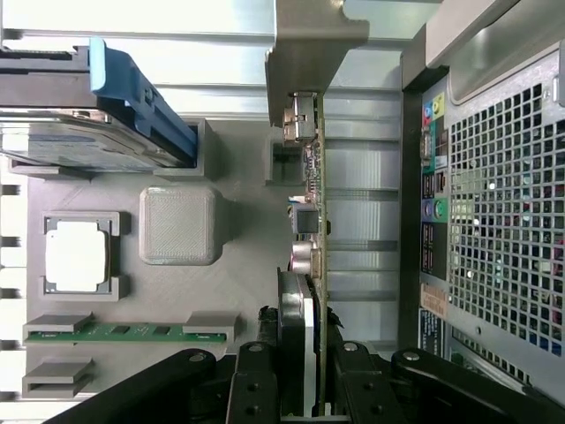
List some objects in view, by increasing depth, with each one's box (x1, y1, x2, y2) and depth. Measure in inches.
- hard drive: [0, 38, 198, 172]; 4.4 in
- green RAM stick: [26, 322, 226, 343]; 9.6 in

